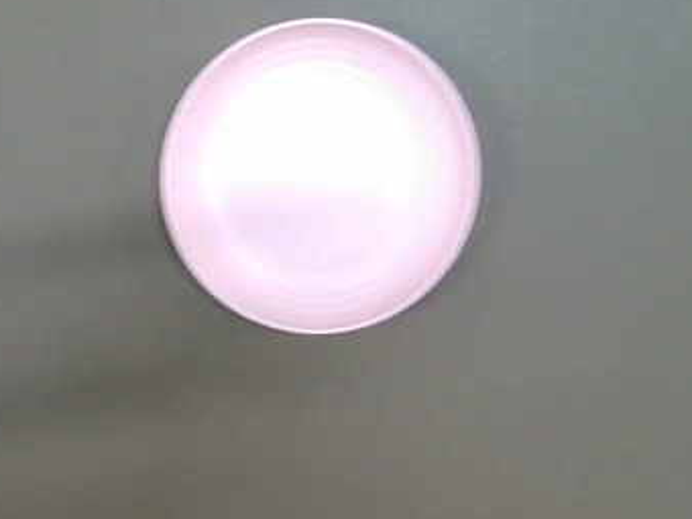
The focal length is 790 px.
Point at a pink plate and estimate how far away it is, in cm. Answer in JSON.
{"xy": [318, 174], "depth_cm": 51.2}
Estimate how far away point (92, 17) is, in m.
0.51
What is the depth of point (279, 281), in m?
0.53
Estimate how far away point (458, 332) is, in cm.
53.7
